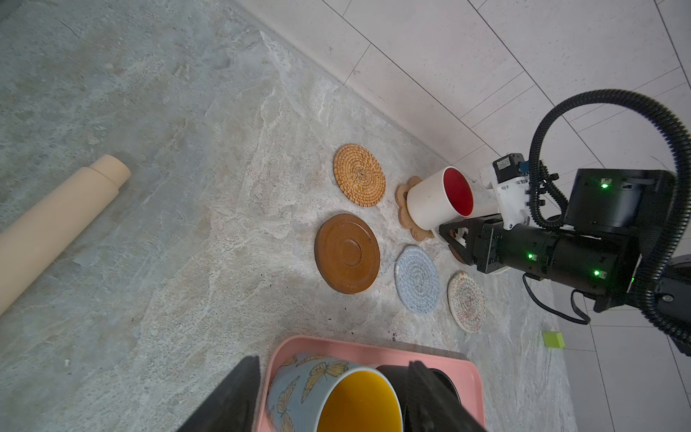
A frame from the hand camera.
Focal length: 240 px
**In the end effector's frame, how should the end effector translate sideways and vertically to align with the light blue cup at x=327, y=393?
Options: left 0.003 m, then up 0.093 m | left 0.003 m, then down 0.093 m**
left 0.003 m, then down 0.093 m

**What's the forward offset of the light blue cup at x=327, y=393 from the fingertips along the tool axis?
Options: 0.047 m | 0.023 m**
0.047 m

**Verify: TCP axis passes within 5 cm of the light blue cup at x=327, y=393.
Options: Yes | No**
No

